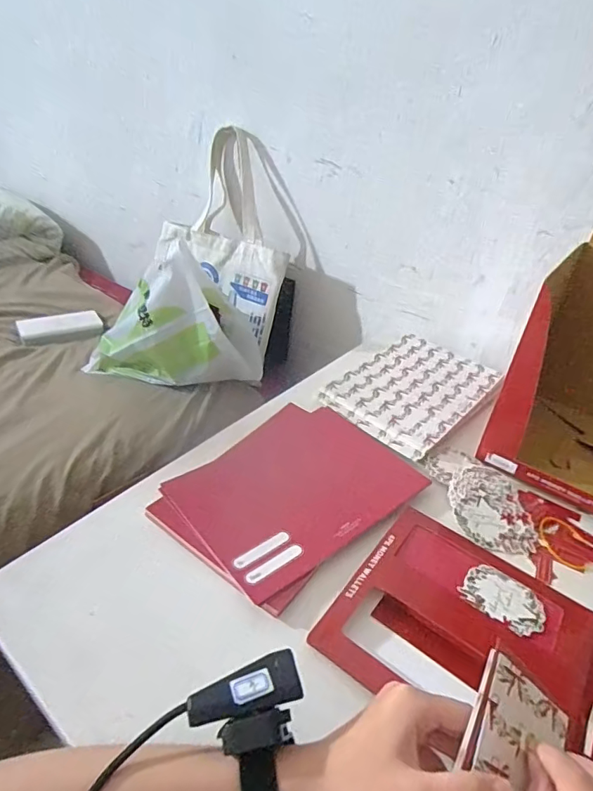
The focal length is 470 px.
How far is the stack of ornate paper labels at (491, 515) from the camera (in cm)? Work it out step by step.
Edges: (468, 463), (508, 555)
Physical size ≈ 11.5 cm
Size in the image = √((508 − 468)² + (555 − 463)²) = 100 px
Depth = focal length × physical size ÷ size in the image = 470 × 11.5 ÷ 100 = 54.0 cm
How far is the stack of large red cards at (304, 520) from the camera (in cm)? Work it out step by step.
Edges: (147, 511), (428, 481)
Physical size ≈ 32.0 cm
Size in the image = √((428 − 147)² + (511 − 481)²) = 283 px
Depth = focal length × physical size ÷ size in the image = 470 × 32.0 ÷ 283 = 53.1 cm
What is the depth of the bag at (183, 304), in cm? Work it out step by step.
Edges: (82, 368), (263, 367)
Physical size ≈ 32.9 cm
Size in the image = √((263 − 82)² + (368 − 367)²) = 181 px
Depth = focal length × physical size ÷ size in the image = 470 × 32.9 ÷ 181 = 85.4 cm
